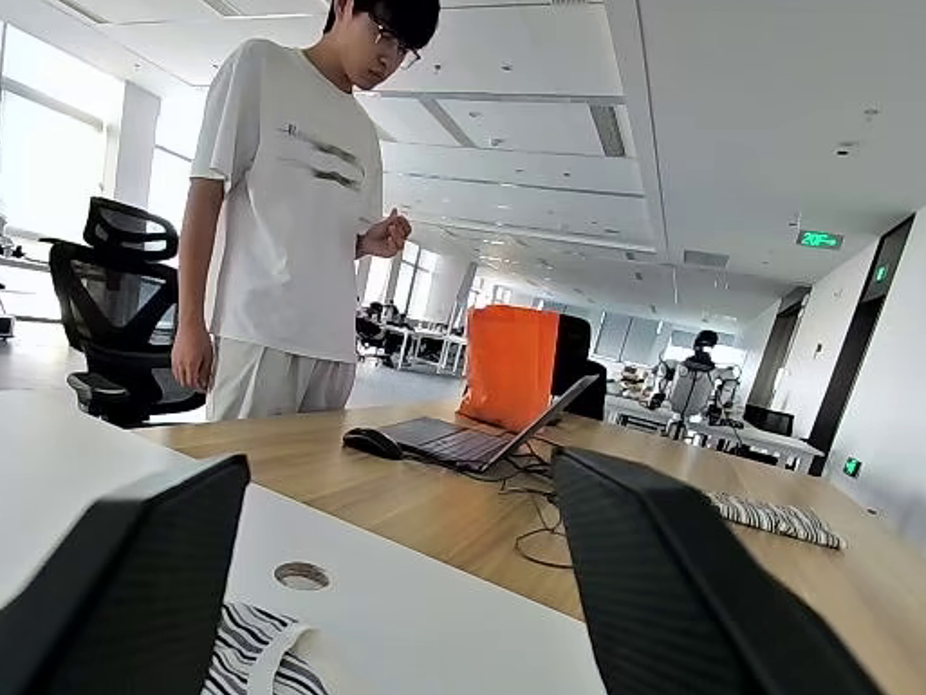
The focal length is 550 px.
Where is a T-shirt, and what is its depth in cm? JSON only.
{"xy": [287, 139], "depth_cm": 100.2}
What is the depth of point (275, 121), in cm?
98.8
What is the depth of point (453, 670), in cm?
37.7
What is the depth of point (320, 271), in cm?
107.5
